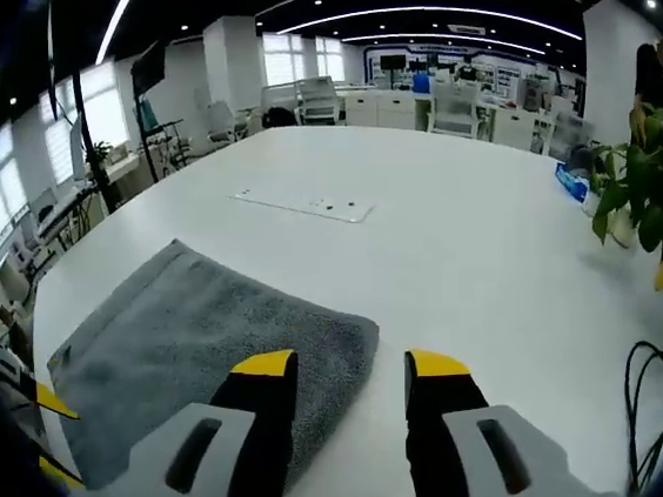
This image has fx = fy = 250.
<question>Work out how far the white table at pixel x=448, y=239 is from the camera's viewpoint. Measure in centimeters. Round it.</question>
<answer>29 cm</answer>
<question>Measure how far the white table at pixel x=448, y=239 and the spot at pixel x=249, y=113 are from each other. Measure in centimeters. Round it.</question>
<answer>392 cm</answer>
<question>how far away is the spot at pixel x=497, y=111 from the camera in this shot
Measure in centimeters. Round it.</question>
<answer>167 cm</answer>
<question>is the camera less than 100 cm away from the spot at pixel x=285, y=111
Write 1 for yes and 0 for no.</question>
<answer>0</answer>
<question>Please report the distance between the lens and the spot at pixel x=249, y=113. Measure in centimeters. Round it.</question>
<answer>330 cm</answer>
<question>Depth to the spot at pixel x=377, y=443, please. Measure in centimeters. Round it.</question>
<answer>13 cm</answer>
